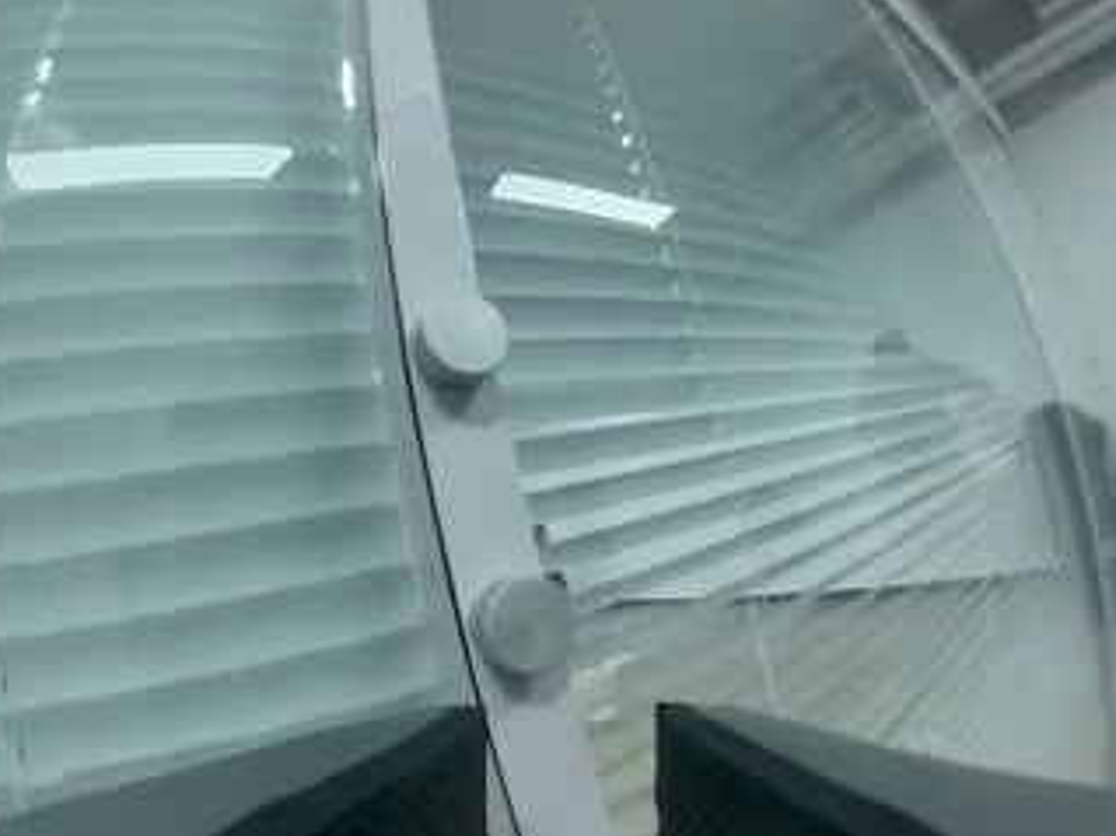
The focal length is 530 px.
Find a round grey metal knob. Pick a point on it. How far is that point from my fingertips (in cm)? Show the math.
Where the fingertips would meet: at (605, 684), depth ≈ 11.0 cm
Round grey metal knob: at (523, 617), depth ≈ 15.4 cm
Forward = object depth - fingertip depth = 15.4 - 11.0 = 4.4 cm
Right of the fingertips ≈ -2.2 cm
Down from the fingertips ≈ 0.0 cm
Distance = √(forward² + right² + down²) = √(4.4² + (-2.2)² + 0.0²) = 4.9 cm
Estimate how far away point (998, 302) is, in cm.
71.7
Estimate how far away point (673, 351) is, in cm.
28.4
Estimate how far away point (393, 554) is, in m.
0.183
